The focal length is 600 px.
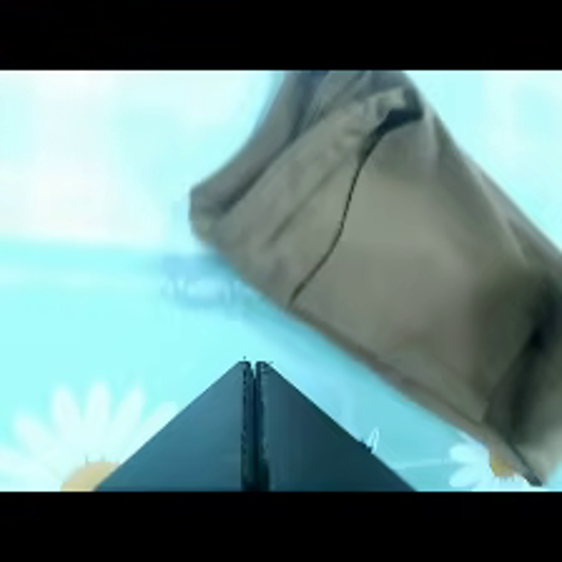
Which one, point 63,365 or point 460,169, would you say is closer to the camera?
point 63,365

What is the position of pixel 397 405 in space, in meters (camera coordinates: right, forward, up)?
(0.092, 0.410, -0.078)

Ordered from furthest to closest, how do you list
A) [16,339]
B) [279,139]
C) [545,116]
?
[545,116] > [279,139] > [16,339]

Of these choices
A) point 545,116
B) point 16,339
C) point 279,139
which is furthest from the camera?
point 545,116

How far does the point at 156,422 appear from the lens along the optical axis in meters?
0.325

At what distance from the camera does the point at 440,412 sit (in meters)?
0.430

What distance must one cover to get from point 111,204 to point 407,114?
0.216 m

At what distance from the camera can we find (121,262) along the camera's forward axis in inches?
12.47

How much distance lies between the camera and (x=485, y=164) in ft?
1.494

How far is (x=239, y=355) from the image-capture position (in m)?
0.351

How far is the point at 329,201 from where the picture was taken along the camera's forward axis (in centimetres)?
38.6

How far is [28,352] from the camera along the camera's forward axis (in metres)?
0.293

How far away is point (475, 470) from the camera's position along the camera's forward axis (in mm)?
447

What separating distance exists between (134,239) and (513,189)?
0.307 metres

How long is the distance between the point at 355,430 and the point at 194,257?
0.157m

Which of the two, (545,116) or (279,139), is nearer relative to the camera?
(279,139)

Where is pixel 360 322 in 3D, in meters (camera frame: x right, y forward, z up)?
(0.065, 0.397, -0.021)

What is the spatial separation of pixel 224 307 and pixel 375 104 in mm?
172

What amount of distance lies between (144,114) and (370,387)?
22.2cm

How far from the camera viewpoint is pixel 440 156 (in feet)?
1.394

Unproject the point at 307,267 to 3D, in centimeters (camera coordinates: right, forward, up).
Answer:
(2.8, 37.6, 1.5)

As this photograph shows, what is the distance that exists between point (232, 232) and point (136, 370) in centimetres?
9.5
